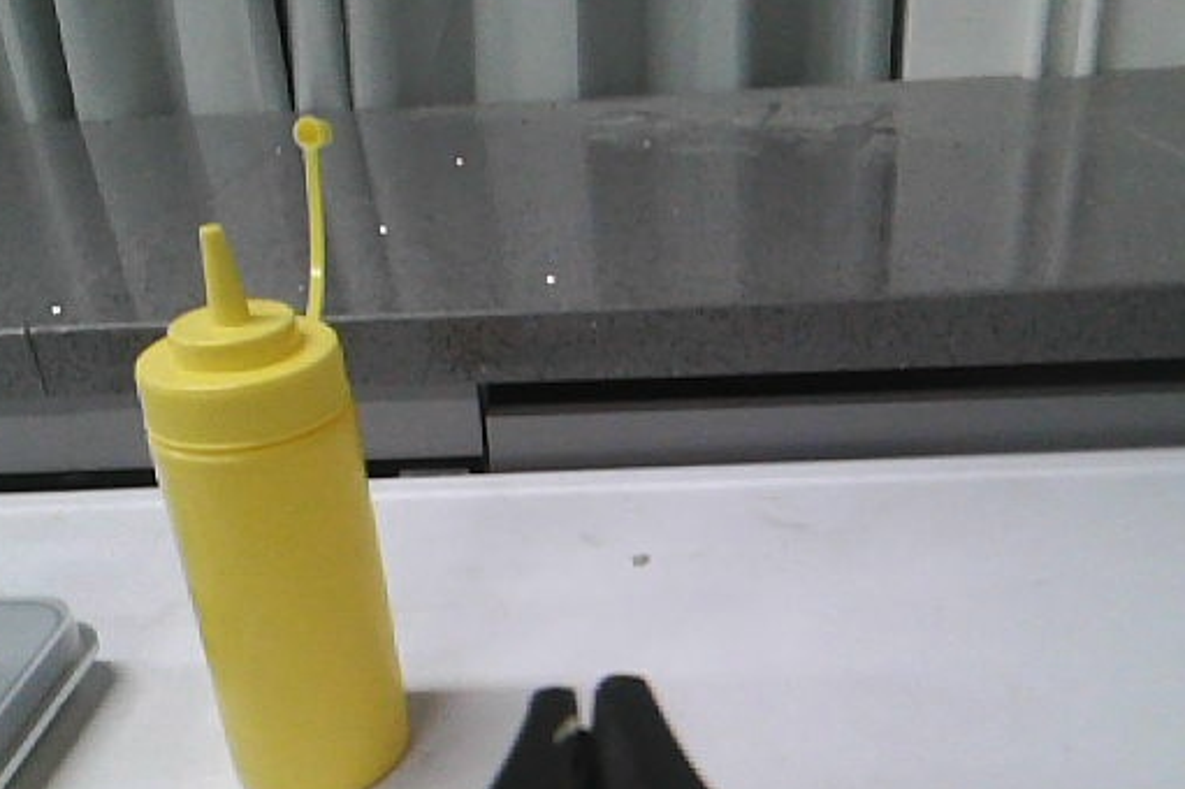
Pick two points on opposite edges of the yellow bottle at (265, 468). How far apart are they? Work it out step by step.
Real size ~ 5.9 cm
Endpoints: (160, 482), (362, 456)
Size in the image = sqrt((362 - 160)**2 + (482 - 456)**2) = 204 px
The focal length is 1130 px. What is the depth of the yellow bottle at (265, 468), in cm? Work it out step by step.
Distance = focal length * real size / size in the image = 1130 * 5.9 / 204 = 32.7 cm
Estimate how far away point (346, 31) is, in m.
1.04
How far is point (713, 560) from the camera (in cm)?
51.2
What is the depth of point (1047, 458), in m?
0.57
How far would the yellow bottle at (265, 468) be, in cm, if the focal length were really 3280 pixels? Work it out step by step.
Distance = focal length * real size / size in the image = 3280 * 5.9 / 204 = 94.9 cm
